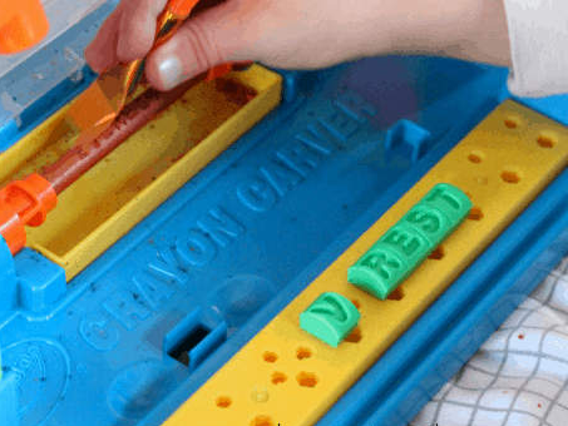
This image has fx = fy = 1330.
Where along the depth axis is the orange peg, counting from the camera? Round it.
18 in.

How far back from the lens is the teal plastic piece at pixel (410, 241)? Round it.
18 in.

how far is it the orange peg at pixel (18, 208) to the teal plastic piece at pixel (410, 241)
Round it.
5 in.

